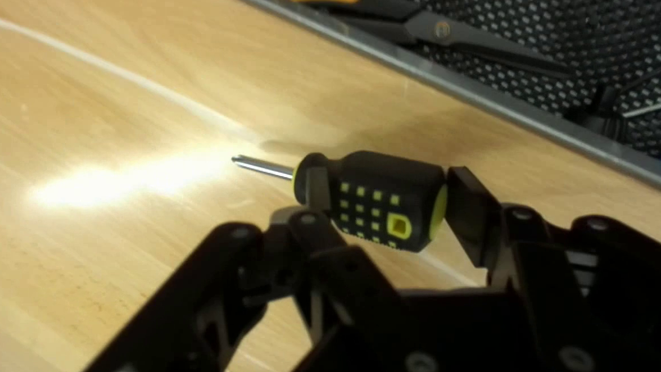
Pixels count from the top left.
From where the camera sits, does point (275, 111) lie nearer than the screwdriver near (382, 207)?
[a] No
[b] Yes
a
